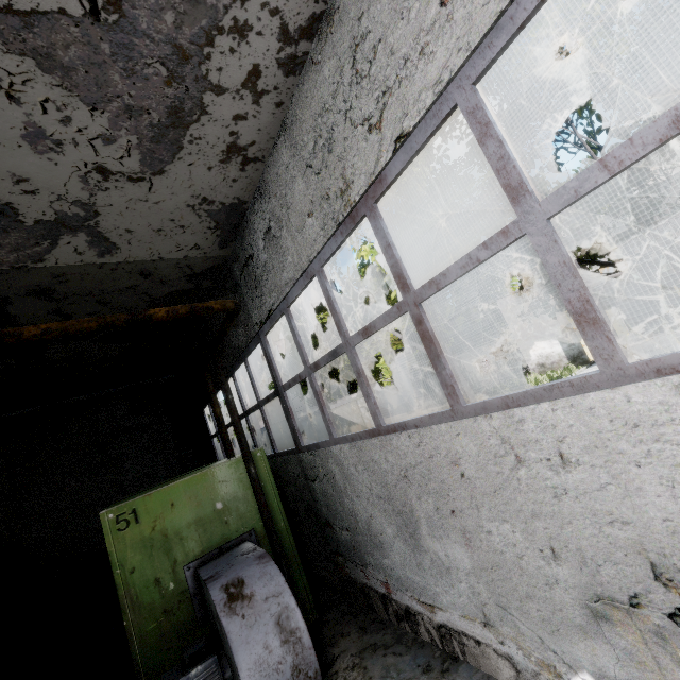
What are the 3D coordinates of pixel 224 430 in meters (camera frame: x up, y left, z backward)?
(-1.41, 1.79, -5.29)

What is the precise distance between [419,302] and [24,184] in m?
4.84

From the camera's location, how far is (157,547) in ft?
13.3

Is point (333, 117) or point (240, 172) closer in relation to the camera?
point (333, 117)

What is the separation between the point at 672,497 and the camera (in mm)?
2027

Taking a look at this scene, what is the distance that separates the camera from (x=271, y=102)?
425cm

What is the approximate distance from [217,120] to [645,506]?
5503mm

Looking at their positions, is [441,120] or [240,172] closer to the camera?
[441,120]

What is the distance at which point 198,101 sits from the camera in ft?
12.8

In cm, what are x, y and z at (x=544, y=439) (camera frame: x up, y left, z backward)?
(-75, -155, -258)

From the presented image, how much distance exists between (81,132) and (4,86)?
667 millimetres

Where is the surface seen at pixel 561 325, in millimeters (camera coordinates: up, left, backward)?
(975, -15057, -23109)

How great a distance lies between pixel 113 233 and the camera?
535cm

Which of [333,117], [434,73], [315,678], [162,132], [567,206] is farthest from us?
[162,132]

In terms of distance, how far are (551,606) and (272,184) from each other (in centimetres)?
580

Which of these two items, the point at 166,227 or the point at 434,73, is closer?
the point at 434,73

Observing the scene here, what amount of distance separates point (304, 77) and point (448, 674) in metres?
6.96

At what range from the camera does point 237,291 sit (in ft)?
23.9

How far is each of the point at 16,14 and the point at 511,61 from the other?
6900mm

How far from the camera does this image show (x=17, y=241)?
15.8 ft

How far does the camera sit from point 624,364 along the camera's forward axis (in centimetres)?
212

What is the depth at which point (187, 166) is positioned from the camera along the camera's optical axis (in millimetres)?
4684

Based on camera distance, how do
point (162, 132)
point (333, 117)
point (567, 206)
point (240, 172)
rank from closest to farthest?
1. point (567, 206)
2. point (333, 117)
3. point (162, 132)
4. point (240, 172)
